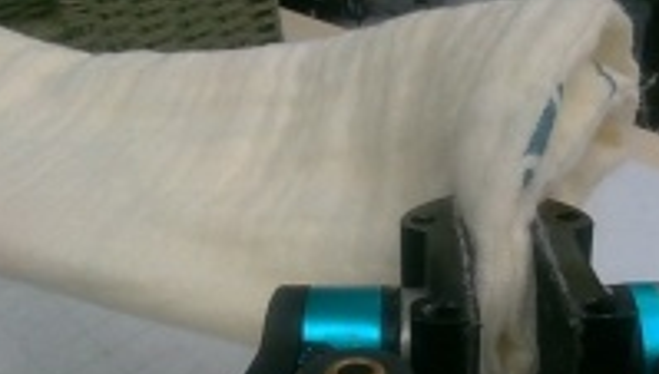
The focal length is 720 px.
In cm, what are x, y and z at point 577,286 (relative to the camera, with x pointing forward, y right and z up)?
(7.9, 2.9, -1.1)

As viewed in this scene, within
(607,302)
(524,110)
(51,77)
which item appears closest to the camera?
(607,302)

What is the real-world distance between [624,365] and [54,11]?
1.484 feet

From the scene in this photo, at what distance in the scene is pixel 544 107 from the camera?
10.4 centimetres

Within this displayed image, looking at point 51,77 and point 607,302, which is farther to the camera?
point 51,77

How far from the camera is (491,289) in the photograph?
0.301 ft

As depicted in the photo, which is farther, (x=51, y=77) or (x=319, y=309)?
(x=51, y=77)

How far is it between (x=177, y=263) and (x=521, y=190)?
94mm

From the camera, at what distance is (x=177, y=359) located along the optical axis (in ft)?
1.006

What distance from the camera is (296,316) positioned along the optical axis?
8.0 cm

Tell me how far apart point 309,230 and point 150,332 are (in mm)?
193

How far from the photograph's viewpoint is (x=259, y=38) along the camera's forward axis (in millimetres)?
543

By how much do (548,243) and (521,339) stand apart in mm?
13

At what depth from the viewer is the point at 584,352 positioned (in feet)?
0.240

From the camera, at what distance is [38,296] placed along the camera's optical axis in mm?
354

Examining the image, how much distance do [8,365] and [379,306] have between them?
28.1 centimetres

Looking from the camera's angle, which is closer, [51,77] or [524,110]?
[524,110]

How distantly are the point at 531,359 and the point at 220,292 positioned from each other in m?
0.088

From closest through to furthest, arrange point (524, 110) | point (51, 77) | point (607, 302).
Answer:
1. point (607, 302)
2. point (524, 110)
3. point (51, 77)

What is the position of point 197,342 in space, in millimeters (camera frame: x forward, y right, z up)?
(313, -56, -67)

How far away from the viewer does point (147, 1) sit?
1.585 feet

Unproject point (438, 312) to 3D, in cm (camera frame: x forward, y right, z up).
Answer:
(7.6, 1.2, -1.4)

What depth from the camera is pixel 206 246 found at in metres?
0.164
